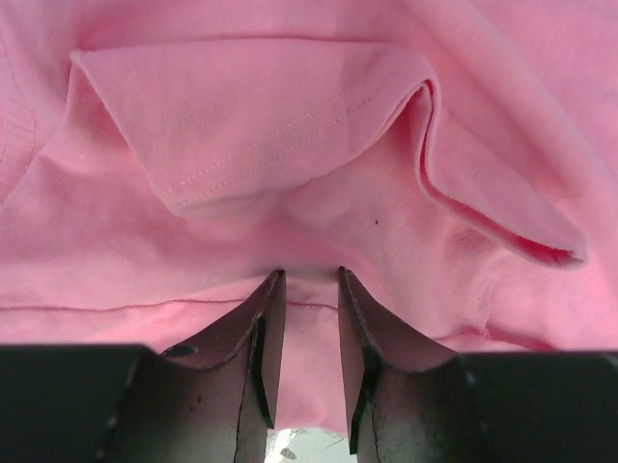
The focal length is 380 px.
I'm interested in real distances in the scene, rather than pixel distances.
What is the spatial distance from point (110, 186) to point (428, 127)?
123 mm

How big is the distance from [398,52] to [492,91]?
0.041m

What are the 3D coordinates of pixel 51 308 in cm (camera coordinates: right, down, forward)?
(-11.3, 3.2, 16.0)

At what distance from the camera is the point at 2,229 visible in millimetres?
146

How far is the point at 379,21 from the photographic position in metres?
0.127

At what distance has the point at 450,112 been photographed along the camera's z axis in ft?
0.464

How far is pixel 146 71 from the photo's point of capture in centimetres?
11.3

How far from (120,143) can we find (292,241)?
7.5 cm

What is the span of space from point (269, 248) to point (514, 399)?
0.133 m

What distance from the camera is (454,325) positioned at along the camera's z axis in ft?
0.568

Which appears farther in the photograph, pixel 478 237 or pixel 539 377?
pixel 478 237

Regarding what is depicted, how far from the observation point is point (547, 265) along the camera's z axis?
146mm

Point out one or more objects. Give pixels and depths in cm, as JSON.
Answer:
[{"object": "pink t-shirt", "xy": [291, 126], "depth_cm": 12.4}]

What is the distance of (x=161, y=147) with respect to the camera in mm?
118

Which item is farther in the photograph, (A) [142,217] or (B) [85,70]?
(A) [142,217]

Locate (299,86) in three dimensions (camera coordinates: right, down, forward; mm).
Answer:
(-5, -47, 122)

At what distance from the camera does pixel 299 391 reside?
0.603ft
